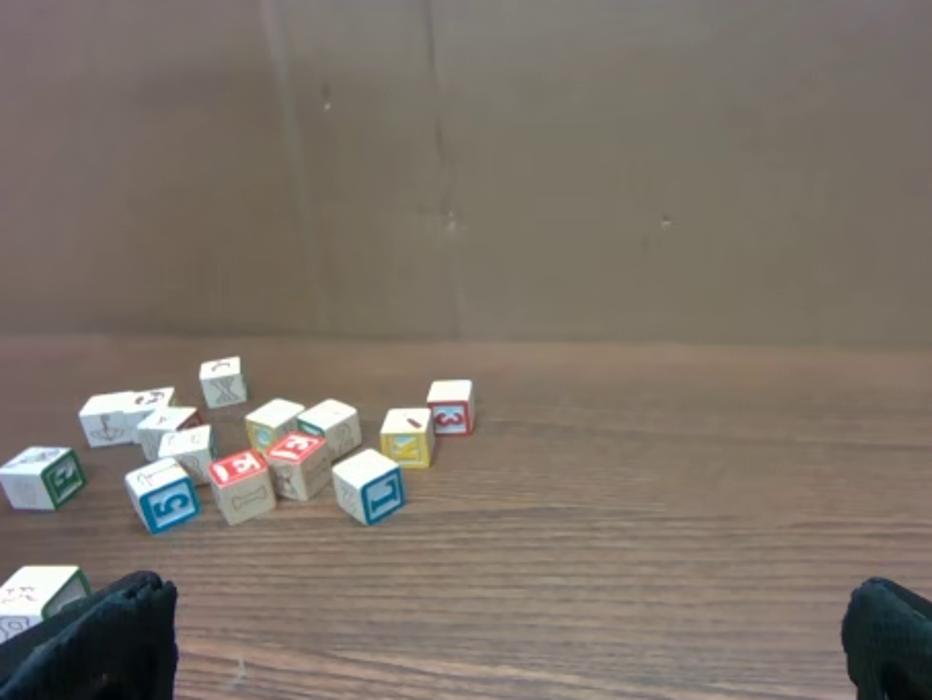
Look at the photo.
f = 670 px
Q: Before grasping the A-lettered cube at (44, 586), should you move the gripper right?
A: No
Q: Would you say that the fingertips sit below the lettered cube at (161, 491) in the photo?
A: Yes.
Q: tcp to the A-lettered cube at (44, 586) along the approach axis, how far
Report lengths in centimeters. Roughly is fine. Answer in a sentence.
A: The axial distance from the jaws to the A-lettered cube at (44, 586) is 18 centimeters.
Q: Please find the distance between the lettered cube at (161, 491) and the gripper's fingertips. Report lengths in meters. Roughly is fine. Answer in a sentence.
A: Measured at the fingertips, my distance to the lettered cube at (161, 491) is 0.38 meters.
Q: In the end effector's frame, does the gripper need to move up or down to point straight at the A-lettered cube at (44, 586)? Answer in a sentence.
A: In the gripper frame, the vertical direction toward the A-lettered cube at (44, 586) is down.
